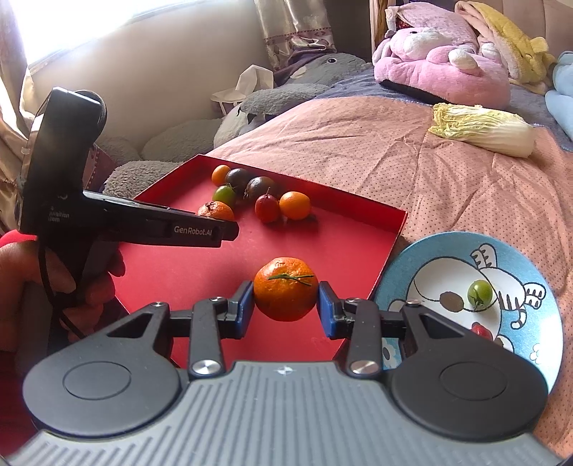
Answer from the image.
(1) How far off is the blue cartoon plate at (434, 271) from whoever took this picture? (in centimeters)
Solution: Approximately 23.4 cm.
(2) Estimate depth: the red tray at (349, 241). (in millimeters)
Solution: 280 mm, roughly.
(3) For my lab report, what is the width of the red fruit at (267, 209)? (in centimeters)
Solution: 2.9 cm
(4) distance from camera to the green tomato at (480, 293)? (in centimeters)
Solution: 18.8 cm or so.
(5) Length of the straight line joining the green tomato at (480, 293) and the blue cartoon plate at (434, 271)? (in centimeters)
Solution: Roughly 5.6 cm.
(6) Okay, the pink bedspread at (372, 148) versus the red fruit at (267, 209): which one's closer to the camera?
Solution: The red fruit sits closer.
